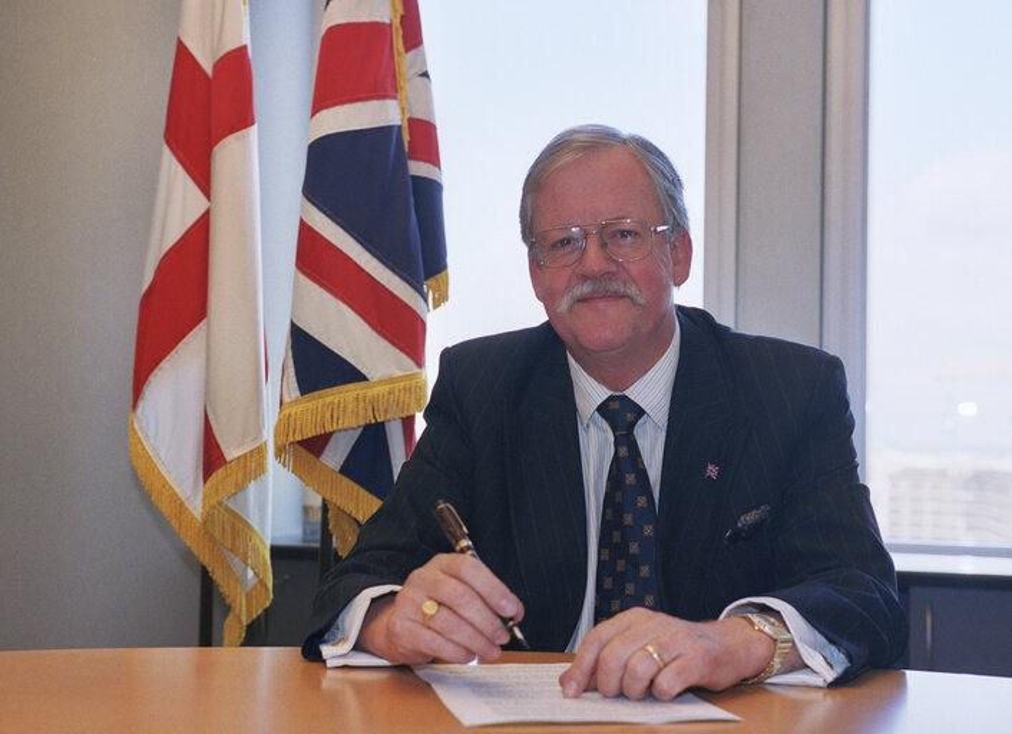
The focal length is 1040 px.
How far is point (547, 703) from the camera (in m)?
1.200
